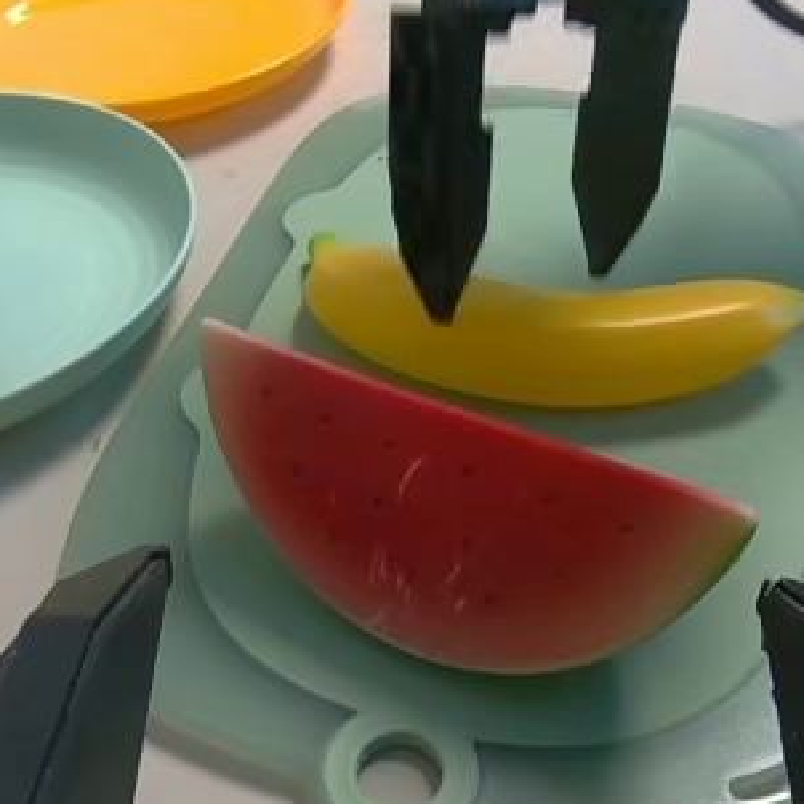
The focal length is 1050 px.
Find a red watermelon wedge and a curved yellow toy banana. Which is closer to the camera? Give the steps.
Red watermelon wedge: at (493, 547), depth ~ 20.9 cm
Curved yellow toy banana: at (533, 347), depth ~ 29.4 cm
Depths: 20.9 < 29.4
Answer: red watermelon wedge
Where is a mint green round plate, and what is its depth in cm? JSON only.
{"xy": [49, 206], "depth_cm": 38.1}
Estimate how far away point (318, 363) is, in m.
0.220
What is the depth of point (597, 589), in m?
0.200
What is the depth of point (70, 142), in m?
0.394
